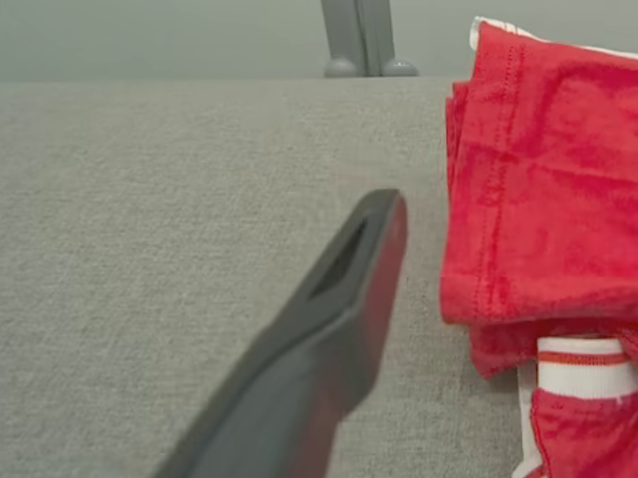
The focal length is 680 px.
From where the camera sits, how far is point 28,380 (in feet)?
0.911

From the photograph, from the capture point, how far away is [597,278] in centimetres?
19.9

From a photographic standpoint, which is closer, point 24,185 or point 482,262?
point 482,262

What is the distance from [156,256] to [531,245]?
0.168 meters

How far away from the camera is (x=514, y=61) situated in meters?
0.240

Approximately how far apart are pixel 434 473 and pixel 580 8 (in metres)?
0.580

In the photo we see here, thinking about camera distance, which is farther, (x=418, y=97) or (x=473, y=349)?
(x=418, y=97)

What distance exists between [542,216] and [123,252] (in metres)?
0.184

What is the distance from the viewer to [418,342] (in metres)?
0.256

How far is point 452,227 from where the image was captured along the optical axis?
22.6cm

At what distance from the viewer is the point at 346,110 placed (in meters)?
0.411

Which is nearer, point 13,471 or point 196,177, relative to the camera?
point 13,471

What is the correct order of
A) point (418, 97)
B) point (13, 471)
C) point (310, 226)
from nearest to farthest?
point (13, 471)
point (310, 226)
point (418, 97)

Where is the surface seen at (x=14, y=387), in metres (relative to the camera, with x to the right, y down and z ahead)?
(-0.101, 0.050, 0.276)

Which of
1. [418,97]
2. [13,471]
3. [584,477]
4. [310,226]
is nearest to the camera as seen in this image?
[584,477]

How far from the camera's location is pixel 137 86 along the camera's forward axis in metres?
0.493

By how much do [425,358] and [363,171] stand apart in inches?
4.93

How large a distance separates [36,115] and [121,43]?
0.366 m

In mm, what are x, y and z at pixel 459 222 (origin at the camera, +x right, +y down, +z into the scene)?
(46, -5, 227)

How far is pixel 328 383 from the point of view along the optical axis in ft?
0.273

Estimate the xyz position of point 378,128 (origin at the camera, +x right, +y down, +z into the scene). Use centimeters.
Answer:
(3.2, -6.1, 38.6)

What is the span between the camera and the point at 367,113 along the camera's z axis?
1.339 ft

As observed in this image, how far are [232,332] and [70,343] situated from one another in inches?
2.27
